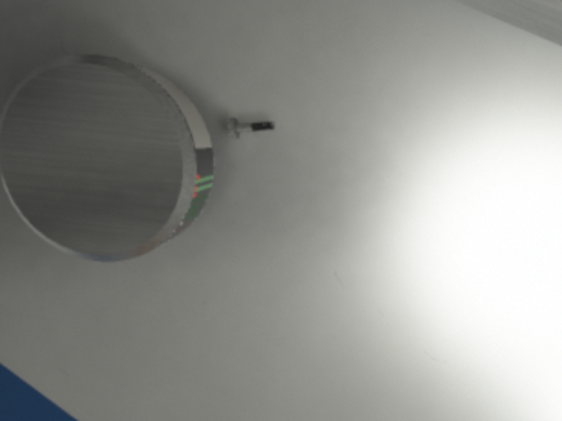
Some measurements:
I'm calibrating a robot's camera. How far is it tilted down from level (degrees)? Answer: 78
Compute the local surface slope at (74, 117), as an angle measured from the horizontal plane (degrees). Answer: 0
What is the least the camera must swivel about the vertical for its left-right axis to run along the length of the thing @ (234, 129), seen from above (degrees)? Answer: 5
